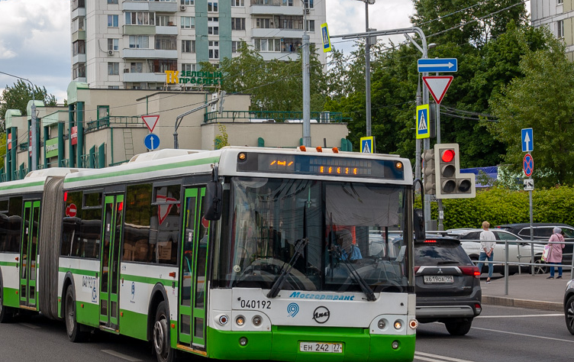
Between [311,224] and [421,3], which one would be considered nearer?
[311,224]

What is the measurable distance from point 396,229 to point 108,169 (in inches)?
225

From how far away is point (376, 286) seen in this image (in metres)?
11.7

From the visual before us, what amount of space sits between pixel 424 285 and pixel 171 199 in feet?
19.8

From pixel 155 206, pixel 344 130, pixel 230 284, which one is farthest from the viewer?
pixel 344 130

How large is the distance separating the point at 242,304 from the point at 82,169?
725cm

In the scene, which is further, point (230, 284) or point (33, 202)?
point (33, 202)

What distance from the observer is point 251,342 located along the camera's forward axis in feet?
37.0

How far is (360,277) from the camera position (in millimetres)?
11610

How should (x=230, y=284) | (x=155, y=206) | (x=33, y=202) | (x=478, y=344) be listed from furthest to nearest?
(x=33, y=202)
(x=478, y=344)
(x=155, y=206)
(x=230, y=284)

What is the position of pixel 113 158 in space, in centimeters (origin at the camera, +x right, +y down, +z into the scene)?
(-1023, -132, 6351)

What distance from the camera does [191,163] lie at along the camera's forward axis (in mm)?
12620

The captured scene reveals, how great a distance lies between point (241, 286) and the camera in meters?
11.3

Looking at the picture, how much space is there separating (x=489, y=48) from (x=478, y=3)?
14.7ft

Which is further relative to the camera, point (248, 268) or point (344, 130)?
point (344, 130)

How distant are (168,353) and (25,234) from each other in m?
7.94

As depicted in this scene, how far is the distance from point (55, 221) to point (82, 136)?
2068 inches

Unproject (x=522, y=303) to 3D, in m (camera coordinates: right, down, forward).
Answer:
(5.35, 2.78, 25.10)

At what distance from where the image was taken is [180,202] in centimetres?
1279

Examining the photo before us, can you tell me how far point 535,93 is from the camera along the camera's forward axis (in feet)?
166

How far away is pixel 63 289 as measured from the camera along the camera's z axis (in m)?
17.4

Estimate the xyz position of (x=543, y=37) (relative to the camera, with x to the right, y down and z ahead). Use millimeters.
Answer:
(15543, -8709, 66765)

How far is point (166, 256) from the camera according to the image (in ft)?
42.5
